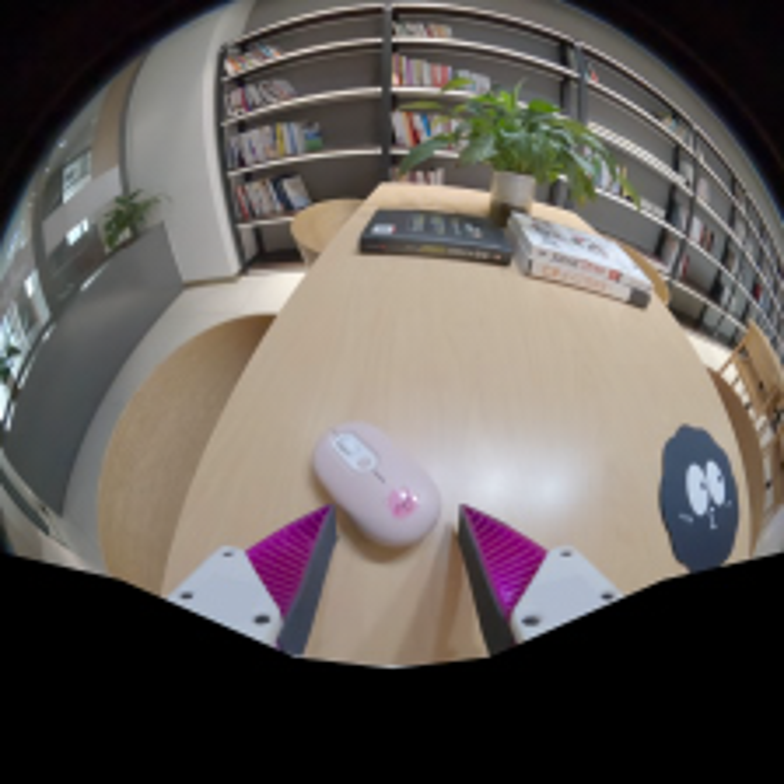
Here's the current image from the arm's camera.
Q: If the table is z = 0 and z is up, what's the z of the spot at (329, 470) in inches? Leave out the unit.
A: 1.0
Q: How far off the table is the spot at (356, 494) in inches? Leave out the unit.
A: 1.3
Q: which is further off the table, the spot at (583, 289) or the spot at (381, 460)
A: spot at (381, 460)
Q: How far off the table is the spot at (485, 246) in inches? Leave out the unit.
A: 1.2
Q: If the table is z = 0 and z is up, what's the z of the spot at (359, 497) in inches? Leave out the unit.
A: 1.3
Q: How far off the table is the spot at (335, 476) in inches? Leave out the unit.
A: 1.1
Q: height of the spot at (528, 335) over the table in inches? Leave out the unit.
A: 0.0
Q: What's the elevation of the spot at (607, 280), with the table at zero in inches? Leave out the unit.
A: 1.2
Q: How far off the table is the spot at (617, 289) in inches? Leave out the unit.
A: 0.7
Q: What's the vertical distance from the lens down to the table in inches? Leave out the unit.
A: 8.4
